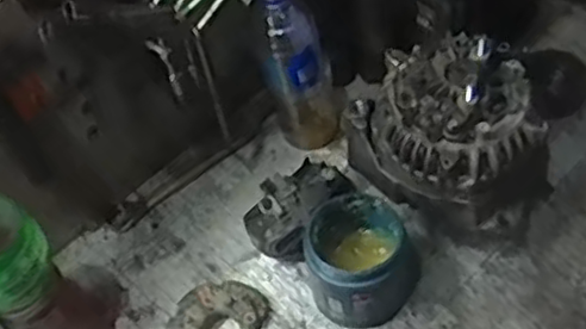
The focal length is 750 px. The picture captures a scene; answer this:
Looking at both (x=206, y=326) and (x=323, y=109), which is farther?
(x=323, y=109)

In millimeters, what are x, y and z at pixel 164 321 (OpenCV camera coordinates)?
(-126, 155, 742)

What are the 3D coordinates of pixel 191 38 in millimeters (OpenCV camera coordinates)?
(-86, -106, 676)

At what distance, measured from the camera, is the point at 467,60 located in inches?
26.07

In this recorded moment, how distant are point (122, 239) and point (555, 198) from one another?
0.47m

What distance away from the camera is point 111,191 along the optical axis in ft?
2.67

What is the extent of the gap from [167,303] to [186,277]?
3.3cm

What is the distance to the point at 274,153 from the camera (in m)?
0.86

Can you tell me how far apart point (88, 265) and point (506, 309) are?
427mm

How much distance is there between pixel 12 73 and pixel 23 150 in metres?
0.08

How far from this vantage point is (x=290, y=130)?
0.84 m

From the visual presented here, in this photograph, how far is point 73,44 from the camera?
0.68m

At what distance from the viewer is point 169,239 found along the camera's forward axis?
802 mm

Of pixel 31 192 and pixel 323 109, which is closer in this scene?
pixel 31 192

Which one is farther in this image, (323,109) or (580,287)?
(323,109)

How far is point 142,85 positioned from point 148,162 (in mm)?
114

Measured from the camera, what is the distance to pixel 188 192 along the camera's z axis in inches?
33.10

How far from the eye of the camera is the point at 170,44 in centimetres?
68.7

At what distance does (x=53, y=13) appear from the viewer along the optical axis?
64.2 cm

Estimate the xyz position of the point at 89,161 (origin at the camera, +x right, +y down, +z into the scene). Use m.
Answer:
(-0.199, -0.001, 0.770)

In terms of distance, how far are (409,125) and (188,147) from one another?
30.4cm
